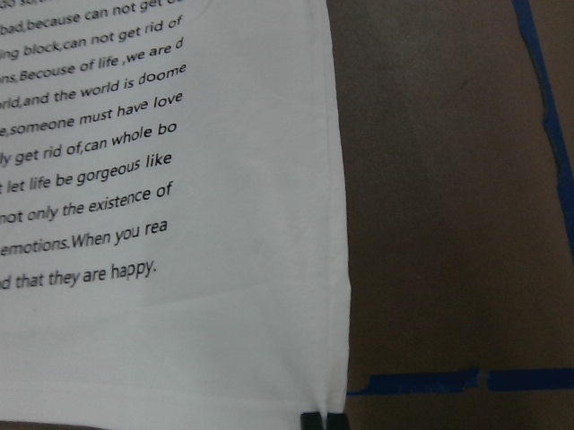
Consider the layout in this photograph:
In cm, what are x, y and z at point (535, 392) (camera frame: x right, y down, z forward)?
(12.5, 9.1, 20.8)

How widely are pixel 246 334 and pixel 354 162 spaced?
12.0 centimetres

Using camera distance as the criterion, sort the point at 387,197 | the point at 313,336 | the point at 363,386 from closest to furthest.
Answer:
1. the point at 313,336
2. the point at 363,386
3. the point at 387,197

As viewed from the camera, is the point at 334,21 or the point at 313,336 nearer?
the point at 313,336

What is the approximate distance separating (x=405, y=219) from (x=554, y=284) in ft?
0.276

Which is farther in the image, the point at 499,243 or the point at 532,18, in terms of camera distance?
the point at 532,18

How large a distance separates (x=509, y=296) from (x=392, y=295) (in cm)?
6.2

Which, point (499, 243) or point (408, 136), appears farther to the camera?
point (408, 136)

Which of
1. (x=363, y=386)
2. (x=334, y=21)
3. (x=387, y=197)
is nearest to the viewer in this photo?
(x=363, y=386)

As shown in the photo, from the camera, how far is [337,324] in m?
0.194

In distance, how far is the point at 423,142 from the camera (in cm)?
25.3

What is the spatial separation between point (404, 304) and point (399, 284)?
11 millimetres

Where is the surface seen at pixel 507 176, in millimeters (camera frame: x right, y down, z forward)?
(127, -22, 240)

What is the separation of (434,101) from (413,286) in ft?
0.381

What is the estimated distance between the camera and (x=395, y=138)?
256 millimetres

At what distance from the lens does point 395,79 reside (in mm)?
267

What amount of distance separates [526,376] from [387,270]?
8.6 cm

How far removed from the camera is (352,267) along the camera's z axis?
239 millimetres

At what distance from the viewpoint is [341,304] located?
197 millimetres

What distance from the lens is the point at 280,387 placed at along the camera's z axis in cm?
20.8

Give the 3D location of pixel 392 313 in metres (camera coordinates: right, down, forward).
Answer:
(0.057, 0.055, 0.229)

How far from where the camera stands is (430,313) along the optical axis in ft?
0.741

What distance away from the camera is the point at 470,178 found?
0.796 ft
